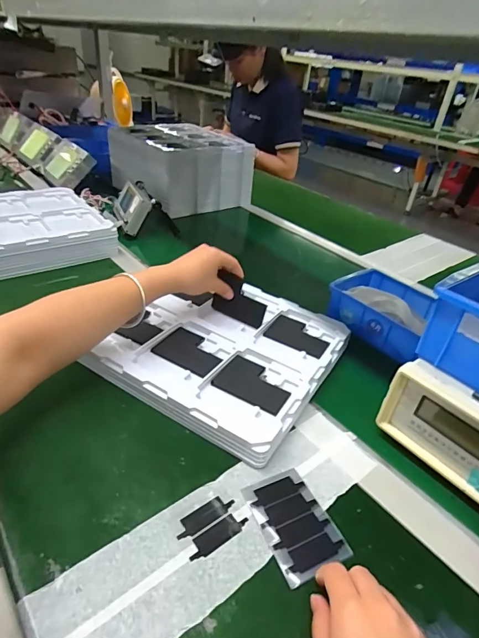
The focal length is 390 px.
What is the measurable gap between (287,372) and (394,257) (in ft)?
1.935

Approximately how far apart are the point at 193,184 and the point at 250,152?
21.1cm

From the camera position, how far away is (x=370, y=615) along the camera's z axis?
24.6 centimetres

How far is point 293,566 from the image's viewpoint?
1.080 feet

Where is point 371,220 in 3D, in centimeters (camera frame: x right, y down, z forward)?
(45.3, -33.7, 132.3)

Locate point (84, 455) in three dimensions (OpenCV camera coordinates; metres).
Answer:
(-0.160, 0.141, 0.398)

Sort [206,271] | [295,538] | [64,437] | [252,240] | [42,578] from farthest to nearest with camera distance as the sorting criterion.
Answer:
[252,240] > [206,271] > [64,437] > [295,538] > [42,578]

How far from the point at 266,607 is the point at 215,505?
0.093 meters

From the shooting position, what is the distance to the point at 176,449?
41.3 cm

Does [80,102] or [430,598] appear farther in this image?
[80,102]

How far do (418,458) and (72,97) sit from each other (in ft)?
6.173

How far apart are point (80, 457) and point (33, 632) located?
14.6 centimetres

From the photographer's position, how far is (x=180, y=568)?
1.051ft

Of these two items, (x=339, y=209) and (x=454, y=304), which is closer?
(x=454, y=304)

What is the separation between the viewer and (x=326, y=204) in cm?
136.9

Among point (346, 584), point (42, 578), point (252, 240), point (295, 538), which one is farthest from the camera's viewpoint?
point (252, 240)

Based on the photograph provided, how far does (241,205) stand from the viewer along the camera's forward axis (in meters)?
1.121

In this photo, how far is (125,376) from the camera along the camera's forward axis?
46.7 cm

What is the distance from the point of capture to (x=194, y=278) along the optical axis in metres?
0.533

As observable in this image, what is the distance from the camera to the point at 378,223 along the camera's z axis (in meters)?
1.316

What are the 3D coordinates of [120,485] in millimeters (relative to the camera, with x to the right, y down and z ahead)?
(-116, 161, 374)

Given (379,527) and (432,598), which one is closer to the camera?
(432,598)

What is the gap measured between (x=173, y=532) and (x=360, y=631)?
0.169 m
